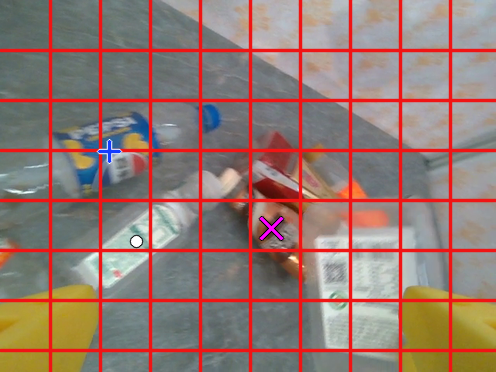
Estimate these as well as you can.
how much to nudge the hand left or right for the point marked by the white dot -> Left by 8.7 centimetres
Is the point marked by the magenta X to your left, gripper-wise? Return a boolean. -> False
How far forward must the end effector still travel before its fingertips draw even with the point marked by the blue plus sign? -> 16.4 centimetres
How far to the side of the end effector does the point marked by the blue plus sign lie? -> Left by 11.3 centimetres
